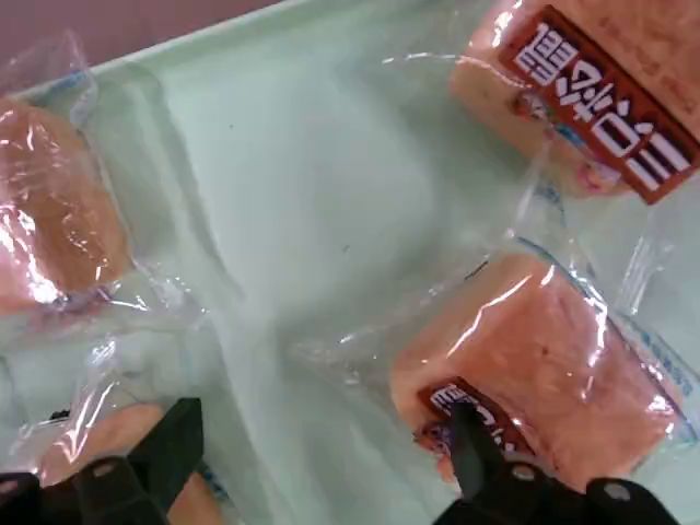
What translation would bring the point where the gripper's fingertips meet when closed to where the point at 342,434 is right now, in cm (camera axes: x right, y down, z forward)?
(0.4, 2.4, 3.4)

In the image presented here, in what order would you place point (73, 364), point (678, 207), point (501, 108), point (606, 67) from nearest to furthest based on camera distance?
1. point (606, 67)
2. point (501, 108)
3. point (678, 207)
4. point (73, 364)

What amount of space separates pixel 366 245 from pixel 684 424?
0.515ft

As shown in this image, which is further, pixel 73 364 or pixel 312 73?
pixel 73 364

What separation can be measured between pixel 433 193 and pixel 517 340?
0.236ft

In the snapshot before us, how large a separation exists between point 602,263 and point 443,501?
0.413 ft

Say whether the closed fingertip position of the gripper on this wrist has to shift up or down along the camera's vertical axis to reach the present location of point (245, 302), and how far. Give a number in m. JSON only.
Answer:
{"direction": "up", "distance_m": 0.036}

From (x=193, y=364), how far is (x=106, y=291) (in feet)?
0.17

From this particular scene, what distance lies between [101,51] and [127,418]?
0.505ft

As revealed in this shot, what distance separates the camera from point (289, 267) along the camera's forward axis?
182 mm

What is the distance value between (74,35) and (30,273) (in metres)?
0.10

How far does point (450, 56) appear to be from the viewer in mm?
168

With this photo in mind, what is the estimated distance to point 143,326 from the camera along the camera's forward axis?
18.9 centimetres

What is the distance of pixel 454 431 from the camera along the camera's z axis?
131 millimetres

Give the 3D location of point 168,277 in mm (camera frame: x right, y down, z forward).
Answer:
(-80, 4, 186)

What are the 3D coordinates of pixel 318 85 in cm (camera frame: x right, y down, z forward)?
(-1.3, -7.4, 17.2)

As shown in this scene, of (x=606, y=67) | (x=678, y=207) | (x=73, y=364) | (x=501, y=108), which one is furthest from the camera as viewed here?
(x=73, y=364)

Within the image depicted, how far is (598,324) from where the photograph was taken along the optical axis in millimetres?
129

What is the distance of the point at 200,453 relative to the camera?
14.0 cm

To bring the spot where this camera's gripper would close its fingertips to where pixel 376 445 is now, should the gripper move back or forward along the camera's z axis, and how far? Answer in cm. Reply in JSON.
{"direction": "forward", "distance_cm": 3.4}

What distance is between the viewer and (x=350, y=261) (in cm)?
18.0

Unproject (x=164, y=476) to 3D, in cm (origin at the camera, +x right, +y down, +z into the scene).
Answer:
(-5.0, 5.6, 11.3)

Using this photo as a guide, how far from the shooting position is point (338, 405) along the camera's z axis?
189mm

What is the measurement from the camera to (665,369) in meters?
0.17

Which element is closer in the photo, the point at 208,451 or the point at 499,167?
the point at 499,167

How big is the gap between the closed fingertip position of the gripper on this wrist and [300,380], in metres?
0.04

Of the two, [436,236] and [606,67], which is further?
[436,236]
